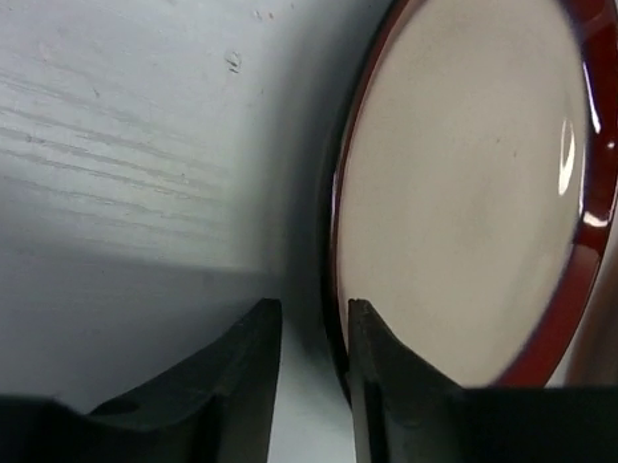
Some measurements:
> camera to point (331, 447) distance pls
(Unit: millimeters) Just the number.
185
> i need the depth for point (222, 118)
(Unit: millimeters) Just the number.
136
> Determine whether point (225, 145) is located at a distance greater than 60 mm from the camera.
Yes.
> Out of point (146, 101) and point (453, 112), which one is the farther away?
point (453, 112)
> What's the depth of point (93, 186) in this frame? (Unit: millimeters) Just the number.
117
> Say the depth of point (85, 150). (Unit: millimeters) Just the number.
115
